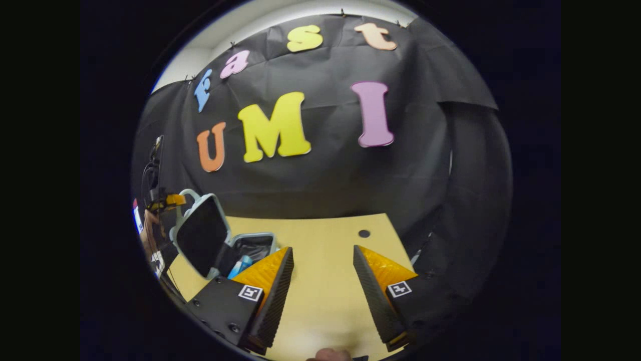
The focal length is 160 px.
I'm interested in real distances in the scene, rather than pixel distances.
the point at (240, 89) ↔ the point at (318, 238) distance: 36.6 inches
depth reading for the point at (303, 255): 23.8 inches
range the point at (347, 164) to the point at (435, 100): 24.3 inches
